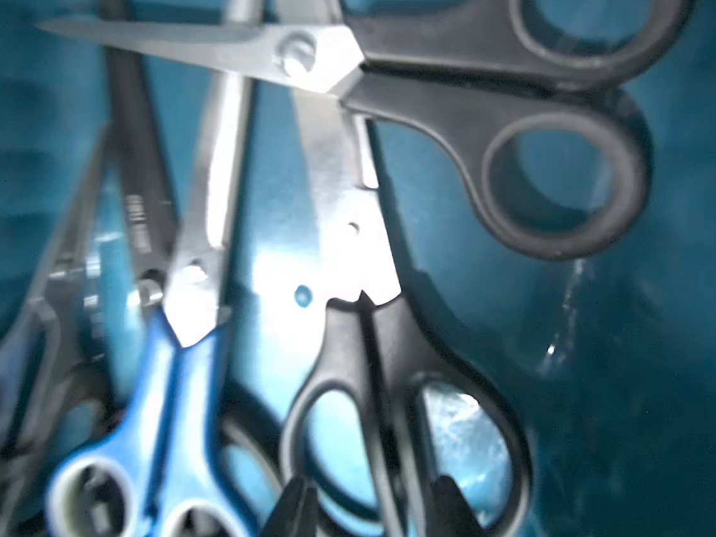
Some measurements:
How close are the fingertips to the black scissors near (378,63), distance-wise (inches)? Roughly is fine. about 4 inches
